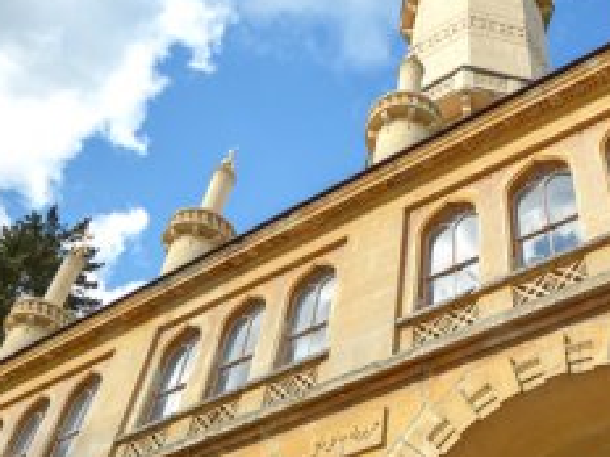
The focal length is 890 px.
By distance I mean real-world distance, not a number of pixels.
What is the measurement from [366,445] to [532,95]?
443 cm

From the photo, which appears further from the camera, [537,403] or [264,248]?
[264,248]

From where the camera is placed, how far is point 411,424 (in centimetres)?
787

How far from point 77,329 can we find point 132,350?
153 centimetres

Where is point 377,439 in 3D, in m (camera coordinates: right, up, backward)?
(0.67, -1.93, -8.04)

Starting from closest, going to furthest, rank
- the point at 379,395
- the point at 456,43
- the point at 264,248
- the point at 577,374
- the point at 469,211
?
the point at 577,374 < the point at 379,395 < the point at 469,211 < the point at 264,248 < the point at 456,43

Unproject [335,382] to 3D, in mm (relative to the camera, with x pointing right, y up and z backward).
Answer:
(313, -1505, -8701)

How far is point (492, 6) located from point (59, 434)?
12.0m

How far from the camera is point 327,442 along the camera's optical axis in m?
8.46

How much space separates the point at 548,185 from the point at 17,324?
11.3m

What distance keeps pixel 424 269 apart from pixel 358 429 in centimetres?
240

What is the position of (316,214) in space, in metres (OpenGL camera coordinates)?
(0.19, 0.18, -11.60)

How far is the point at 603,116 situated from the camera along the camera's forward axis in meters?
9.35

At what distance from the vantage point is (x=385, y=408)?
27.2ft

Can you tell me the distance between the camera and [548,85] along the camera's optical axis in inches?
388

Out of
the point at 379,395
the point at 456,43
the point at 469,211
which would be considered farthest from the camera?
the point at 456,43

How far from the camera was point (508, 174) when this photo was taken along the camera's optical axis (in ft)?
32.3

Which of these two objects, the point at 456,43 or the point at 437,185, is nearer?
the point at 437,185

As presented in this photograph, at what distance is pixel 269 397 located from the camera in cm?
1008

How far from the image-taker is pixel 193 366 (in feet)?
39.5

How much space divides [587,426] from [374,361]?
2.22 meters

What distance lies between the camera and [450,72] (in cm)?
1702

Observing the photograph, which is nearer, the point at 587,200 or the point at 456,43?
the point at 587,200
